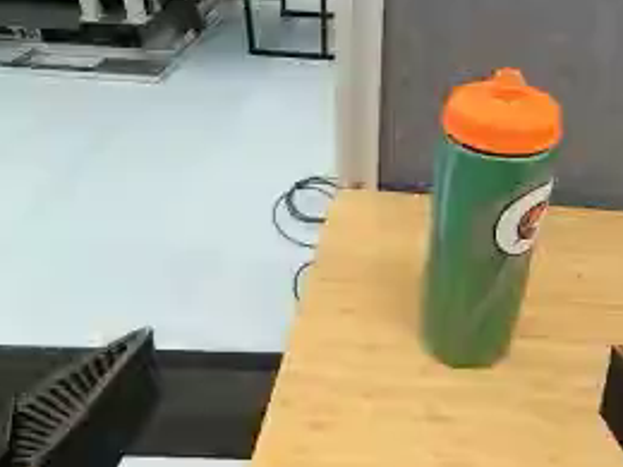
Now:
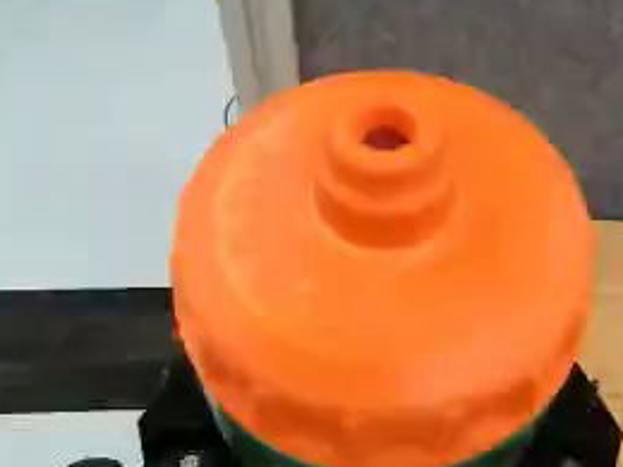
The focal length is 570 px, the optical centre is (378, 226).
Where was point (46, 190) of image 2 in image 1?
[112, 266]
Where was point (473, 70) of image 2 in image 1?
hidden
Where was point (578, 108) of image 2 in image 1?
[576, 117]
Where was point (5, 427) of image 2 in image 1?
hidden
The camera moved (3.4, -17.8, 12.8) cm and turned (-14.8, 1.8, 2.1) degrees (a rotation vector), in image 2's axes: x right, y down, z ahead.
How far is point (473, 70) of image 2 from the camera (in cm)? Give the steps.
Same point in image 1: hidden, so can't triangulate
Depth by eye ≈ 38.8 cm
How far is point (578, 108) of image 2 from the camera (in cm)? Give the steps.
Same point in image 1: (576, 117)
Lens distortion: small
Without the rotation = (576, 117) rotated by (14.8, -1.8, -2.1) degrees = (566, -53)
Shift in y = -53 - 108 = -161 px
Pixels from centre = -53 - 226 = -279 px
Depth = (focal length · move down - pixels from centre · move ahead) / shift = (570 · (-17.8) - (-279) · 12.8) / (-161) = (-10146 - (-3571.2)) / (-161) = -6574.8 / (-161) = 40.8 cm
